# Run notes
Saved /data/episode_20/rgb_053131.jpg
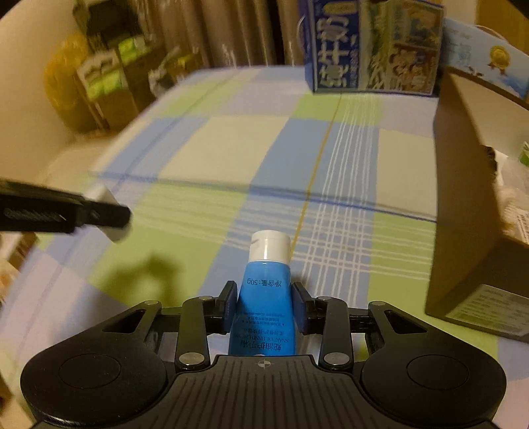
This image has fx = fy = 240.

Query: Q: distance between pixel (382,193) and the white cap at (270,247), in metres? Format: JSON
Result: {"estimate_m": 0.178}
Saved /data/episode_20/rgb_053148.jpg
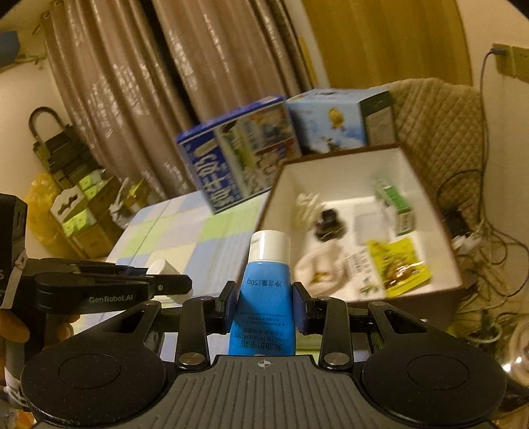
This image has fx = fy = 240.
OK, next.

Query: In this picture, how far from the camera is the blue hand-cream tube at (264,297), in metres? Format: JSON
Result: {"estimate_m": 0.125}
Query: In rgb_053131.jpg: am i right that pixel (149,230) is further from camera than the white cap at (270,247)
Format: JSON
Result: {"estimate": true}
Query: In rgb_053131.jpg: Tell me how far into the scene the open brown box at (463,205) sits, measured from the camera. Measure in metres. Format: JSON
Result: {"estimate_m": 0.148}
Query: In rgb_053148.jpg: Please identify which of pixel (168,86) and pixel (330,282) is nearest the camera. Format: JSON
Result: {"estimate": "pixel (330,282)"}
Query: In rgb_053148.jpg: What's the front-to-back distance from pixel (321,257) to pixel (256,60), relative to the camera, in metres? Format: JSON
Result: {"estimate_m": 0.896}
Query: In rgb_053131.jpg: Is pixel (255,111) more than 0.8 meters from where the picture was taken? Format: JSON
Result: {"estimate": false}
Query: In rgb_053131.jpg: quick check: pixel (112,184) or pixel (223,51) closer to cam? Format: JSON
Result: {"estimate": "pixel (112,184)"}
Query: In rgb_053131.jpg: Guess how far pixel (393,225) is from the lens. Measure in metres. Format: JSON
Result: {"estimate_m": 0.230}
